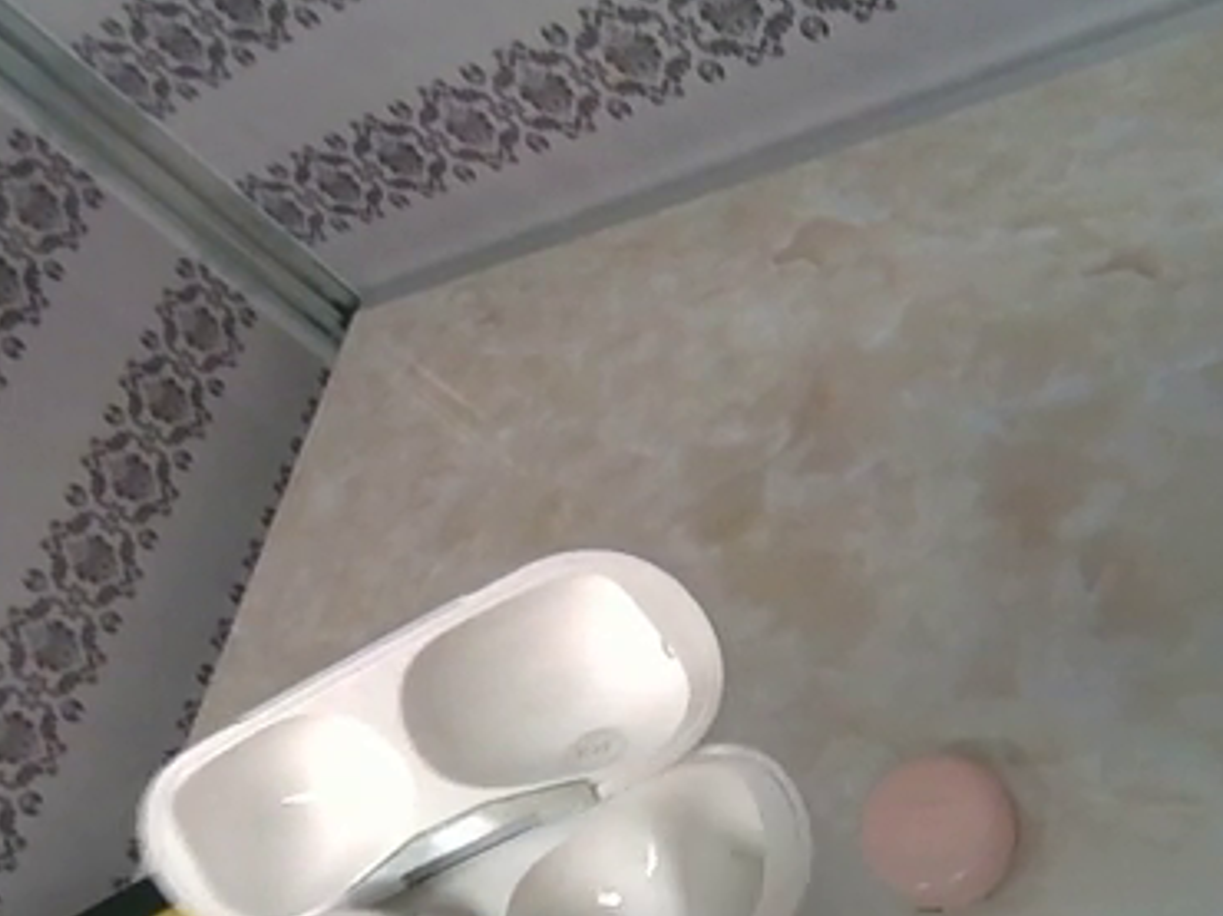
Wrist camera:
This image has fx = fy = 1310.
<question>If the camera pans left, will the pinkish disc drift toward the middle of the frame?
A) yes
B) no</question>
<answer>B)</answer>
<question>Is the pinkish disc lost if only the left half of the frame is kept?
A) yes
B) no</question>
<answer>A)</answer>
